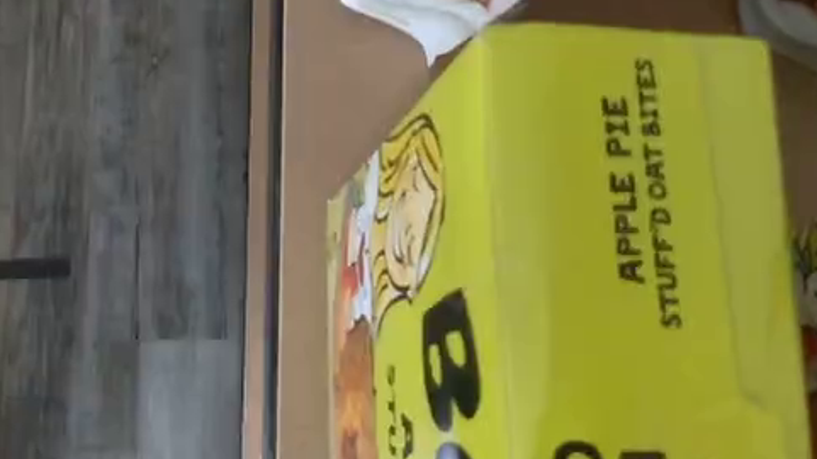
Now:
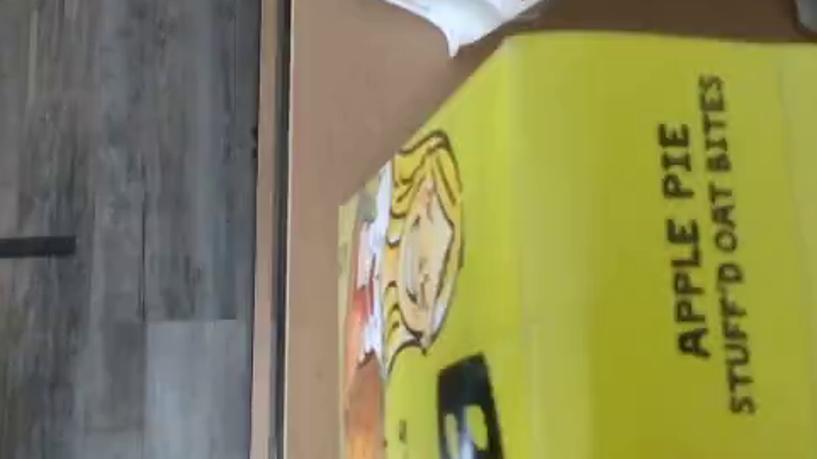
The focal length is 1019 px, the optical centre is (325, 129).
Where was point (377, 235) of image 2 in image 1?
[366, 216]
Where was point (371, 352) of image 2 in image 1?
[360, 318]
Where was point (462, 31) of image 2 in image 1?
[438, 42]
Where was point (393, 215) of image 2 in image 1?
[381, 195]
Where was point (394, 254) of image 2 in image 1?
[382, 227]
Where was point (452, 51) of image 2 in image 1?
[430, 61]
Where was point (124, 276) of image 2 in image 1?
[118, 297]
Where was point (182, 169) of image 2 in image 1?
[175, 192]
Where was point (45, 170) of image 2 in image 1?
[40, 194]
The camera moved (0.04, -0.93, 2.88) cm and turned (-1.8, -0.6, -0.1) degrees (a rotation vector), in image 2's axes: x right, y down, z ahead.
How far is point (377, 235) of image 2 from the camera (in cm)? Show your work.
Same point in image 1: (366, 216)
Lens distortion: small
With the camera's turn undone = (366, 216) rotated by (1.8, 0.6, 0.1) degrees = (376, 184)
Parallax in y = 184 − 235 = -51 px
Pixels from centre = 184 − 129 = 55 px
Depth = (focal length × move down − pixels from centre × move ahead) / parallax = (1019 × (-0.93) − 55 × 2.88) / (-51) = (-947.67 − 158.4) / (-51) = -1106.07 / (-51) = 21.7 cm
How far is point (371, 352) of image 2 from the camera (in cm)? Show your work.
Same point in image 1: (360, 318)
Lens distortion: small
With the camera's turn undone = (360, 318) rotated by (1.8, 0.6, 0.1) degrees = (370, 285)
Parallax in y = 285 − 352 = -67 px
Pixels from centre = 285 − 129 = 156 px
Depth = (focal length × move down − pixels from centre × move ahead) / parallax = (1019 × (-0.93) − 156 × 2.88) / (-67) = (-947.67 − 449.28) / (-67) = -1396.95 / (-67) = 20.9 cm
